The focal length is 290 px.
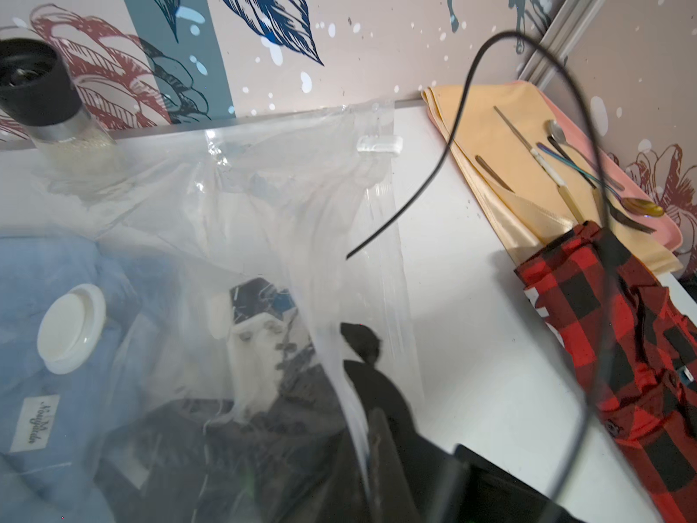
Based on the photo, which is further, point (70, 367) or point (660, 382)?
point (660, 382)

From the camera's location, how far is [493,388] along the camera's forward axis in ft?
0.996

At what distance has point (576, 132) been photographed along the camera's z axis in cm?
51.4

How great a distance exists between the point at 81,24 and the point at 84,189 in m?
0.168

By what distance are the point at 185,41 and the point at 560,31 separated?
62.2cm

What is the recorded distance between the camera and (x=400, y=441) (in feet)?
0.403

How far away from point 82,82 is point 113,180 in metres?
0.130

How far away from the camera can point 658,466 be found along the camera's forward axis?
0.840 ft

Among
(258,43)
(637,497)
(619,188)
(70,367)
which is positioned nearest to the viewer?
(70,367)

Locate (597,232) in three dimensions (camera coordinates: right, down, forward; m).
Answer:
(0.319, -0.035, 0.357)

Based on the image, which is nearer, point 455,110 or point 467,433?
point 467,433

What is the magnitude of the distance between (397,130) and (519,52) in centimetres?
33.6

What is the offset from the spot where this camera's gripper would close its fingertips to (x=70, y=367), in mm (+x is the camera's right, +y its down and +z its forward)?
(-222, 29, 146)

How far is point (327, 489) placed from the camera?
66mm

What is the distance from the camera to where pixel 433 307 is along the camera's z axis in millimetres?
337

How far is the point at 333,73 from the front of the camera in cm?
46.5

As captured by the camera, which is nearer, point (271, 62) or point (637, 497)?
point (637, 497)

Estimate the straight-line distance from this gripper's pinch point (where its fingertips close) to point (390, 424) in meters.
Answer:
0.043

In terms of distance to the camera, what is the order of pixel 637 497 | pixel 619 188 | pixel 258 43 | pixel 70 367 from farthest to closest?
pixel 619 188, pixel 258 43, pixel 637 497, pixel 70 367

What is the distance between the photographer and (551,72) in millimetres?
552

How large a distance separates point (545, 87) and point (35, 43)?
753 millimetres

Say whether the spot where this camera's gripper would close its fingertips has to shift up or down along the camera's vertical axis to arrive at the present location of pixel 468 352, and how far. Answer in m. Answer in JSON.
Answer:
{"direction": "down", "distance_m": 0.045}

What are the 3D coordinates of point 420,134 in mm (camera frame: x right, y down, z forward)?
(119, -195, 469)

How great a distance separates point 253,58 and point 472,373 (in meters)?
0.474

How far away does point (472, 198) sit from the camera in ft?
1.386

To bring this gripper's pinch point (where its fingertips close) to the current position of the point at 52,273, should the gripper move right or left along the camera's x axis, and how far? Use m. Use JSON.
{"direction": "left", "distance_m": 0.281}

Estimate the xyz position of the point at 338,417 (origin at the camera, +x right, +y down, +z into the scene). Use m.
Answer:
(-0.004, 0.073, 0.149)
